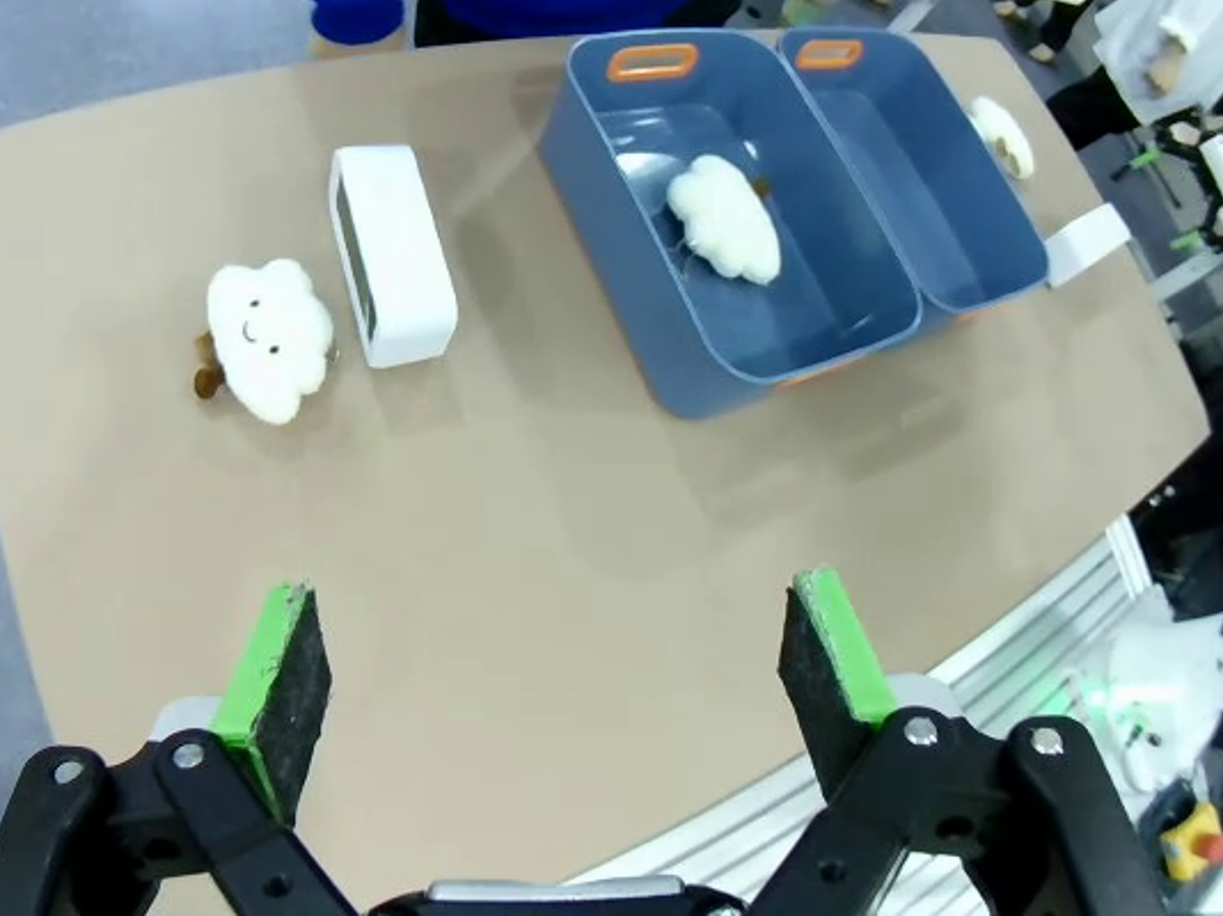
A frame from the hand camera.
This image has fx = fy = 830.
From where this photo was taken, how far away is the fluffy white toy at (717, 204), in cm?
Roughly 59.0 centimeters from the viewpoint.
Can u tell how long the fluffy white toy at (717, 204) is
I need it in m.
I'd say 0.103 meters.
